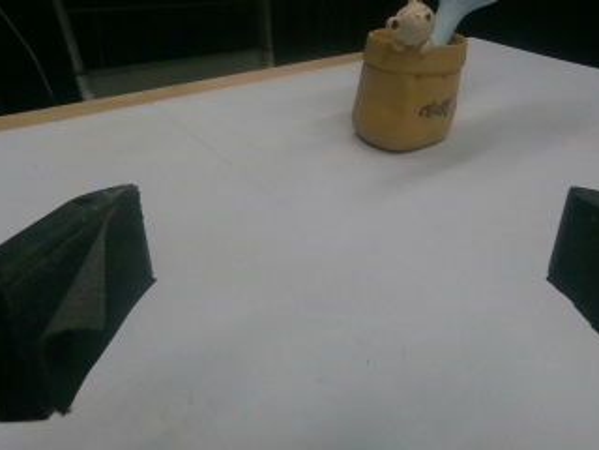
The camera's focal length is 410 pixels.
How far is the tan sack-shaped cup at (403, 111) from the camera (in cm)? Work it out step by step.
Physical size ≈ 7.2 cm
Edge pixels: (396, 151), (415, 50)
Apparent size = √((415 - 396)² + (151 - 50)²) = 103 px
Depth = focal length × physical size / apparent size = 410 × 7.2 / 103 = 28.7 cm
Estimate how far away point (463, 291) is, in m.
0.195
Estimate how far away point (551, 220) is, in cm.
24.7
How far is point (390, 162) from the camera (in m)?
0.301
